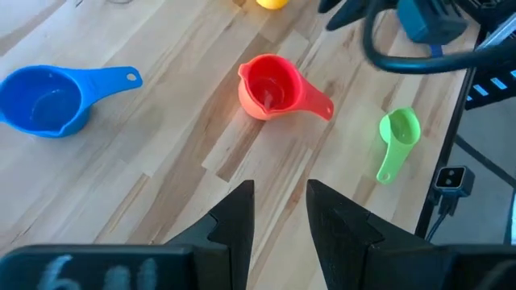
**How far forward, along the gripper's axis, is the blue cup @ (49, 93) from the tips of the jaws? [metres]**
About 0.215m along the axis.

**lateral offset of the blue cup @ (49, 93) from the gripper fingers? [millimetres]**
Close to 262mm to the left.

